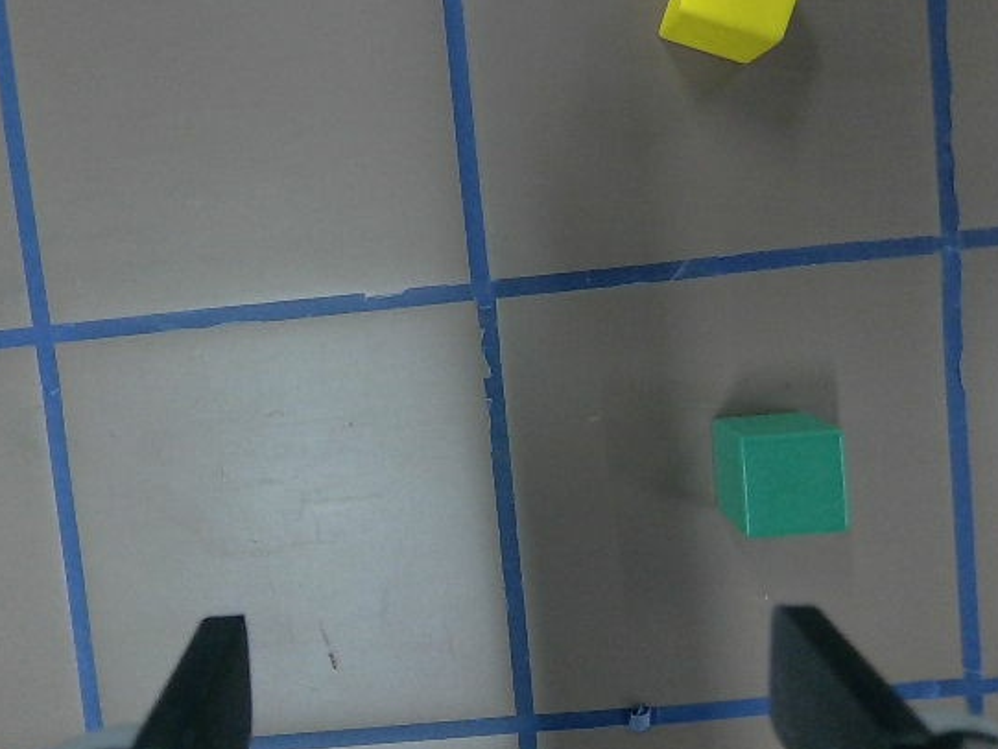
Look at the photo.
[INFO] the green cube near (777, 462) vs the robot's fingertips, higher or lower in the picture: higher
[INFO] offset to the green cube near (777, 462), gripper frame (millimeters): right 147; down 36; forward 244
